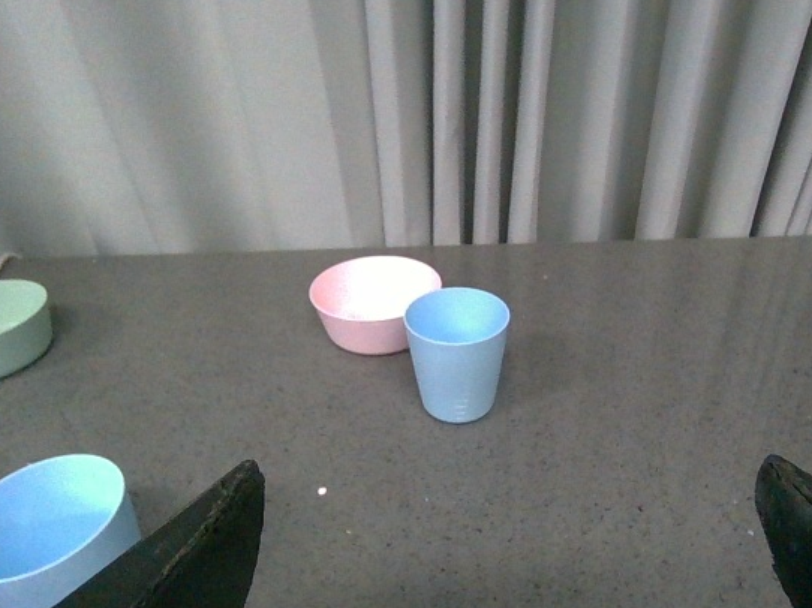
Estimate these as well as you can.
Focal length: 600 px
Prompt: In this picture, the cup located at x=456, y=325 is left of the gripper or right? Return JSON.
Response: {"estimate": "left"}

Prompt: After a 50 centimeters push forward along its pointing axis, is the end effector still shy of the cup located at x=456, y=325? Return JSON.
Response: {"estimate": false}

